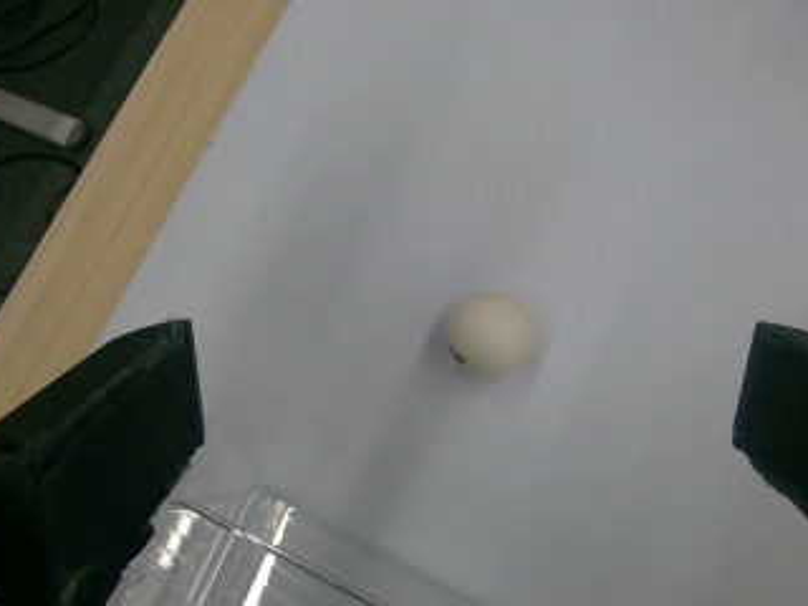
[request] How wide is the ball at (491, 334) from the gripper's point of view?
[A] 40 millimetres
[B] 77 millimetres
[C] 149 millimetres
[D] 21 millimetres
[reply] A
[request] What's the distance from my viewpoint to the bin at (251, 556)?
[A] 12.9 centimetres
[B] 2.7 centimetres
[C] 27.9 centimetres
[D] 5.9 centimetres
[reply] C
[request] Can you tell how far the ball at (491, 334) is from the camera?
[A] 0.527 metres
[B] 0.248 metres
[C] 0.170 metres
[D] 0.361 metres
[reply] B
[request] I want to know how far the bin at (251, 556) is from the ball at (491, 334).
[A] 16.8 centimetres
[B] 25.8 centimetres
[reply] A
